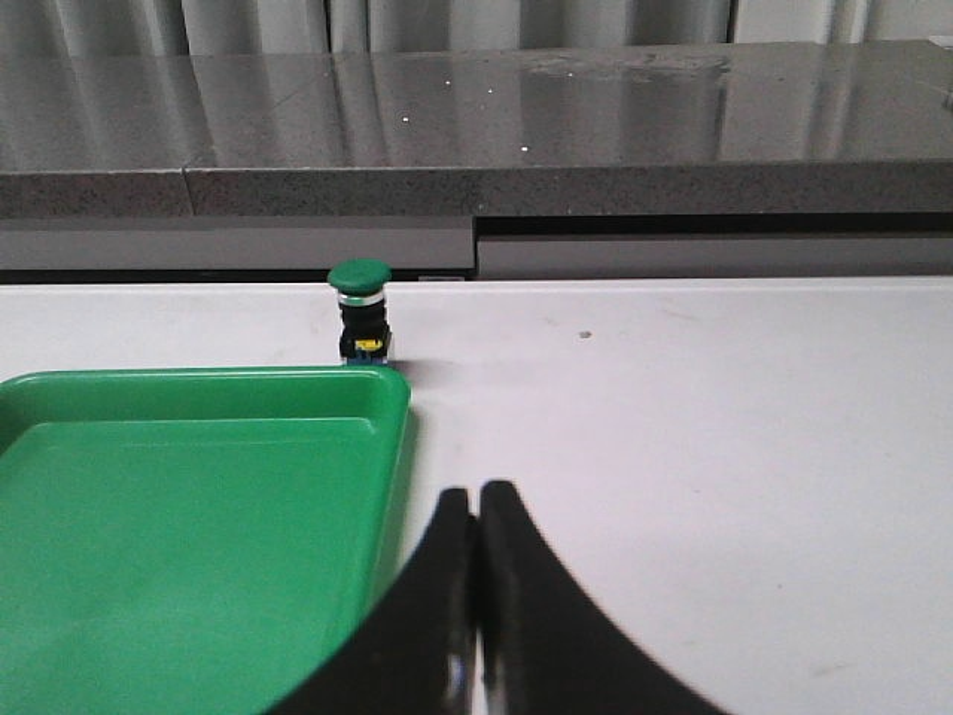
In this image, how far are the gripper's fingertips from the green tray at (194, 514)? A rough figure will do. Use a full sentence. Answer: From the fingertips, the distance to the green tray at (194, 514) comes to 30 centimetres.
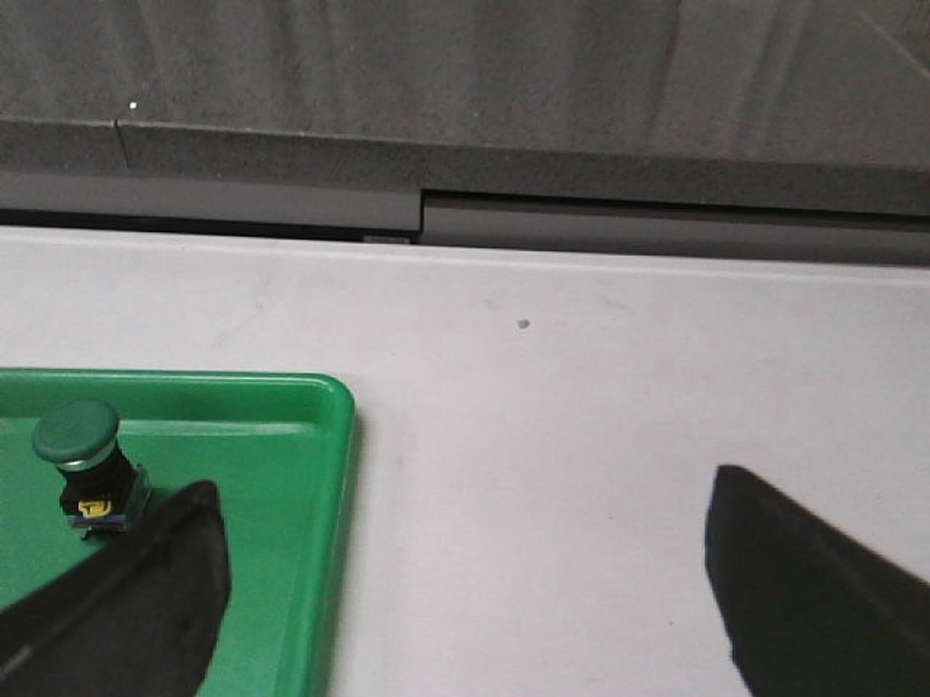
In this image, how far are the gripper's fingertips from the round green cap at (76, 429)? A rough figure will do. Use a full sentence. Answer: From the fingertips, the distance to the round green cap at (76, 429) comes to 30 centimetres.
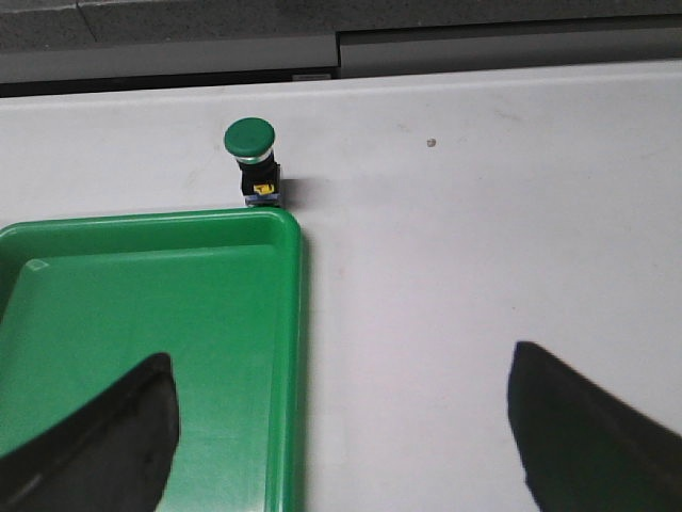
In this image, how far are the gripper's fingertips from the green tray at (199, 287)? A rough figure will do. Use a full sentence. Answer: From the fingertips, the distance to the green tray at (199, 287) comes to 31 centimetres.
